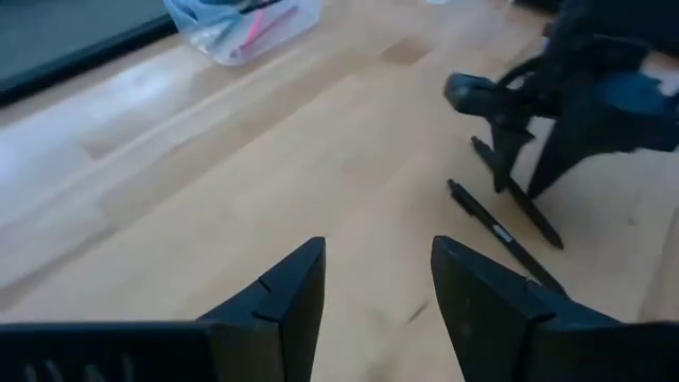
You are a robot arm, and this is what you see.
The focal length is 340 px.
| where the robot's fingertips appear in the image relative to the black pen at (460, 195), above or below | below |
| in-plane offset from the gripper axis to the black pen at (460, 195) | right: 10.7 cm and down: 6.3 cm |
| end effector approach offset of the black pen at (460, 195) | 22.6 cm |
